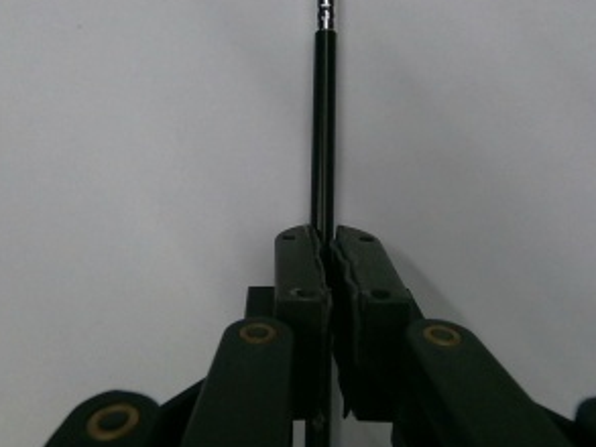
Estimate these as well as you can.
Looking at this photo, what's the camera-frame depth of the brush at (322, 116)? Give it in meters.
0.120 meters.

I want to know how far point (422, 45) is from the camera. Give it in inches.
4.9 inches.

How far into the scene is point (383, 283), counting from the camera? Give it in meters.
0.077 meters.

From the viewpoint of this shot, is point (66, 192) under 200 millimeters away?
Yep.

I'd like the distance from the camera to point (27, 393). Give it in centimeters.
10.9 centimeters.

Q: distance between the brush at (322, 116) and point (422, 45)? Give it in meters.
0.035 meters.

